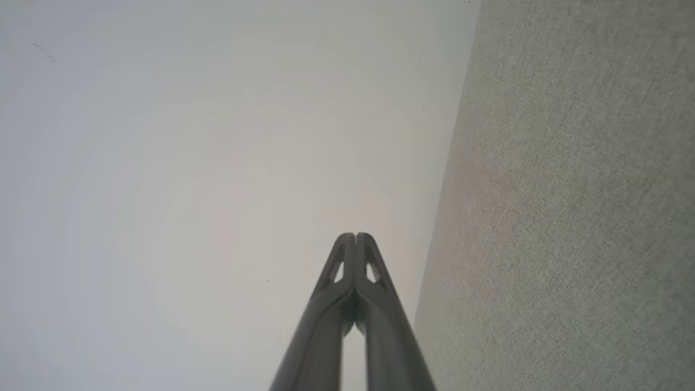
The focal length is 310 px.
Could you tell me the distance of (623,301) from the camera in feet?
0.45

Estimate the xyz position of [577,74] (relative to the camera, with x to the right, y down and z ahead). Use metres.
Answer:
(0.126, -0.066, 0.162)

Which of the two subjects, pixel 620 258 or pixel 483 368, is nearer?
pixel 620 258

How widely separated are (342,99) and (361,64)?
0.06 metres

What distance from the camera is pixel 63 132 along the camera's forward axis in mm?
500

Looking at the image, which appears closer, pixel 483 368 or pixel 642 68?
pixel 642 68

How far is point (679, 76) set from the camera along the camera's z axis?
0.358 feet

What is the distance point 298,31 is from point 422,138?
0.880ft

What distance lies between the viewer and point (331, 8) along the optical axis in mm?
458

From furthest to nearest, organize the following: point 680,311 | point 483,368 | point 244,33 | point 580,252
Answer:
point 244,33, point 483,368, point 580,252, point 680,311

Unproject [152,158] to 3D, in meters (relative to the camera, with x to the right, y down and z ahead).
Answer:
(-0.332, -0.063, 0.530)

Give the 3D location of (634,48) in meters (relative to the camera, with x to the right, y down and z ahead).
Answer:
(0.126, -0.065, 0.128)

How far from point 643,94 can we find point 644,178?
0.118 feet

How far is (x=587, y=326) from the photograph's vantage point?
16.0 centimetres

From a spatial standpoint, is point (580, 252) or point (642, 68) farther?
point (580, 252)

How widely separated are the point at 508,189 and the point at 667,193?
0.397 feet

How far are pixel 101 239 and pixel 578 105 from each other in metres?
0.74

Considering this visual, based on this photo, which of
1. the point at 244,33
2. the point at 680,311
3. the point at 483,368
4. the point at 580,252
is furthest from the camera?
the point at 244,33

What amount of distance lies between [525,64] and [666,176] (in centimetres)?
13.0

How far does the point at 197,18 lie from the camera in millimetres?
448

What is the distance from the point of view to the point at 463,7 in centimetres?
47.6

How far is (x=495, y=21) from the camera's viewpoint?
0.874ft

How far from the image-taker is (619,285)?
0.457 ft
